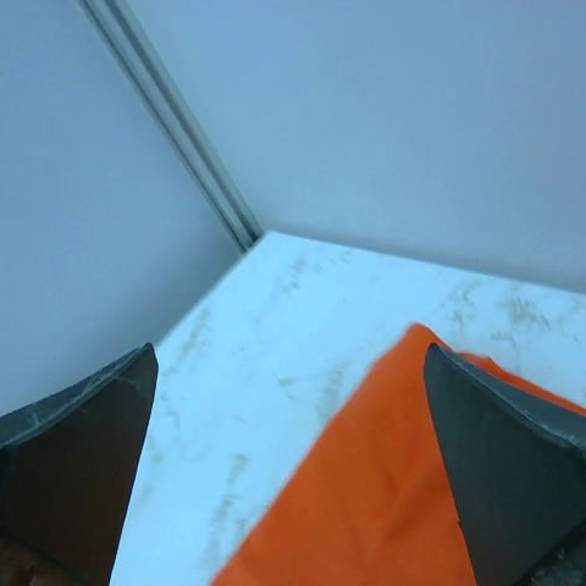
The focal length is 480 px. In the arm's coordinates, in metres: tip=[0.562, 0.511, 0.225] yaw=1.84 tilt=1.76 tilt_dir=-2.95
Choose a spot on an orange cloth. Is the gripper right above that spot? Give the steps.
Orange cloth: pixel (364, 515)
Going straight down, the gripper lands at: (417, 576)
Offset right in the picture ~ -0.025 m
Offset up in the picture ~ 0.039 m
Picture right, in the arm's axes = (cos(yaw), sin(yaw)) = (cos(1.84), sin(1.84)) = (-0.266, 0.964)
Picture up, in the arm's axes = (-sin(yaw), cos(yaw)) = (-0.964, -0.266)
Move = offset right * picture right + offset up * picture up = -0.025 * (-0.266, 0.964) + 0.039 * (-0.964, -0.266) = (-0.031, -0.034) m
Goal = tip + move = (0.562, 0.511) + (-0.031, -0.034) = (0.531, 0.477) m
Distance to move = sqrt((-0.031)**2 + (-0.034)**2) = 0.046 m
Lined up (within 0.02 m)? 0.046 >= 0.02, so no
